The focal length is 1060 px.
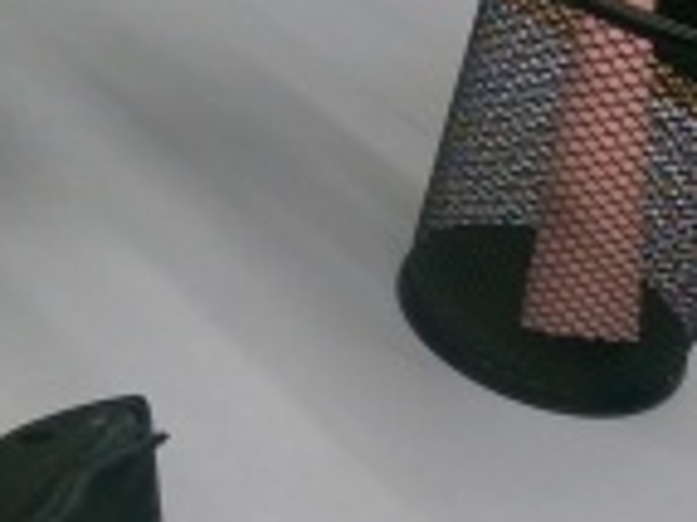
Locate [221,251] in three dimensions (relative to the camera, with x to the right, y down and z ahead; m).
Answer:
(-0.032, -0.002, 0.288)

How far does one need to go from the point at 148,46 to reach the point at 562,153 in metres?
0.198

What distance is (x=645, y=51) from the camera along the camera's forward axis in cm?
21.3

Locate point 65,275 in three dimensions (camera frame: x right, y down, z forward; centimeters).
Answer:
(-6.5, 0.4, 26.4)

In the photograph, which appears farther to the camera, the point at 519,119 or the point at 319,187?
the point at 319,187

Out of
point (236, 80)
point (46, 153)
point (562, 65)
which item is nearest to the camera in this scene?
point (562, 65)

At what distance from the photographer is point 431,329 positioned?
0.269 meters

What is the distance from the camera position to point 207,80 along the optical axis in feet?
1.232

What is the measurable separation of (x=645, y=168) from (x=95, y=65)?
0.203 metres

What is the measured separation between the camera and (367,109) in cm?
38.8

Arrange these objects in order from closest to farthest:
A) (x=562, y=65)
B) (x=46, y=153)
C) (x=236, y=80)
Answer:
(x=562, y=65) < (x=46, y=153) < (x=236, y=80)

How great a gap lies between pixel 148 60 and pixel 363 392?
0.567 ft

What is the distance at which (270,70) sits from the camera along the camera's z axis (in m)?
0.396

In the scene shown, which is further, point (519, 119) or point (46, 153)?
point (46, 153)

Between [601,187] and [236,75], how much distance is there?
0.185 metres

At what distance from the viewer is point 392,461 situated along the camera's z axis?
0.231 metres

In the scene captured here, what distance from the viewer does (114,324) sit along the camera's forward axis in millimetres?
252

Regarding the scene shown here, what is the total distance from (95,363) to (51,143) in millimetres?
97

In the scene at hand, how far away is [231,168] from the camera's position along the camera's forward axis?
12.89 inches

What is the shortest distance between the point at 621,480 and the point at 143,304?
120 mm

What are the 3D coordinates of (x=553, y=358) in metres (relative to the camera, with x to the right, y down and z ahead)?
(0.050, 0.024, 0.253)

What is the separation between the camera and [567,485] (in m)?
0.236

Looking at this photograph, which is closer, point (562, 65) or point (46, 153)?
point (562, 65)
